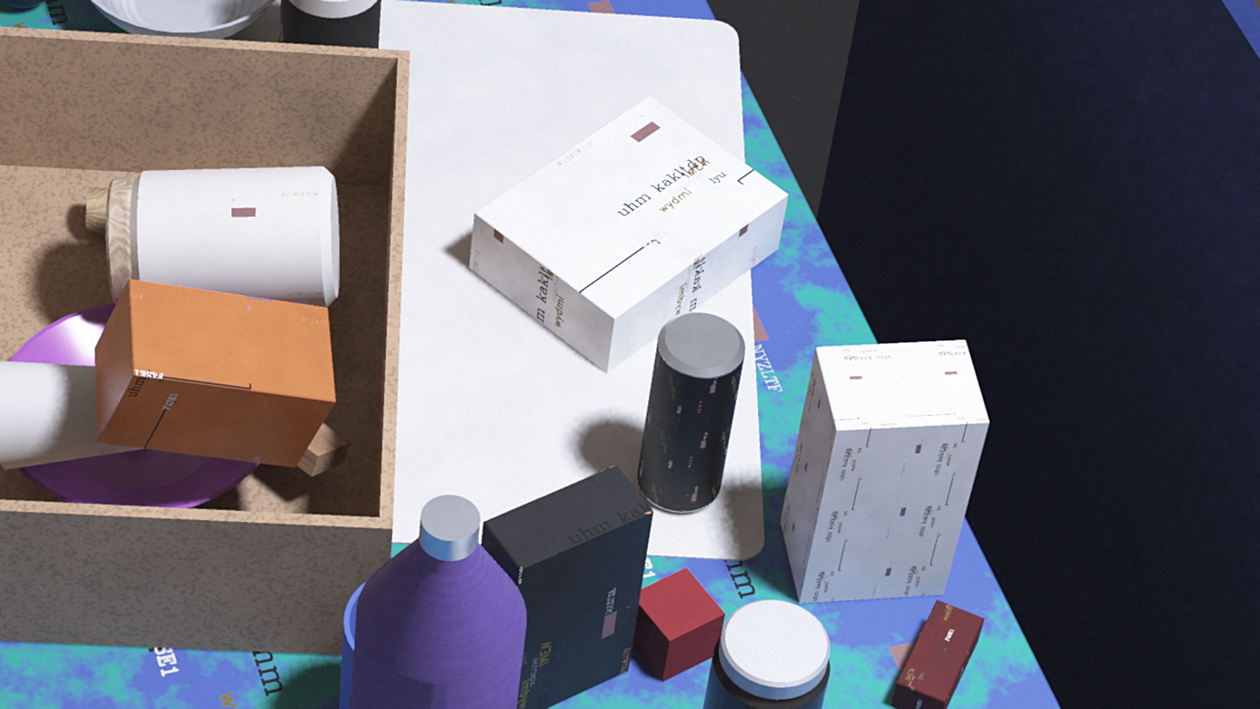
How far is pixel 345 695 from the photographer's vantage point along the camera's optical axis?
76.12 inches

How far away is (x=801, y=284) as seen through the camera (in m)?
2.260

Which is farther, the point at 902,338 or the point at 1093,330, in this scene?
the point at 902,338

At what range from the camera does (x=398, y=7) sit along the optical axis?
240.4 centimetres

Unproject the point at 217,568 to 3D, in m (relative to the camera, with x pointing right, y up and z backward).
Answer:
(-0.237, -0.123, -1.952)

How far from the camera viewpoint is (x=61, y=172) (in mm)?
2258

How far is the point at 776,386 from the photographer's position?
86.47 inches

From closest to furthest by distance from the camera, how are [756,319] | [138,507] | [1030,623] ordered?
[138,507] < [756,319] < [1030,623]

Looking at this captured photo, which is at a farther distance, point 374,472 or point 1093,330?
point 1093,330

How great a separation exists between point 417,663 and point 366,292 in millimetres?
534

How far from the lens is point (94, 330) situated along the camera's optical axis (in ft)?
7.026

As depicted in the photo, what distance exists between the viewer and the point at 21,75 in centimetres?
219.7

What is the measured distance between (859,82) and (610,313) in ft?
2.182

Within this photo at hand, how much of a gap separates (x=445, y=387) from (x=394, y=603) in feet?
1.509

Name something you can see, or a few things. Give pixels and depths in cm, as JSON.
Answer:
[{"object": "box", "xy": [213, 374], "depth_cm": 194.3}, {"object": "jar", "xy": [769, 659], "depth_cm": 185.8}]

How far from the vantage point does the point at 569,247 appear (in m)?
2.186

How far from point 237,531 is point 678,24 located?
2.128 ft

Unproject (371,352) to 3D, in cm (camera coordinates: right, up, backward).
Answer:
(-16.6, 0.1, -217.6)
